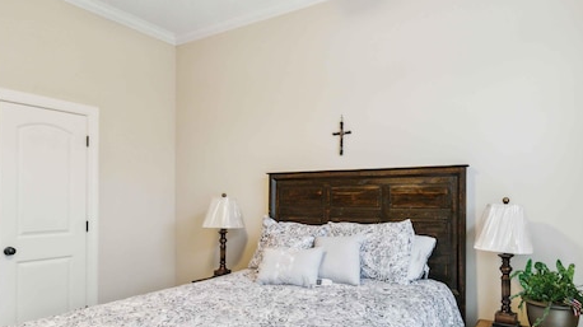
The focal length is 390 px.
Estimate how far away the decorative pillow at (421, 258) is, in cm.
258.4
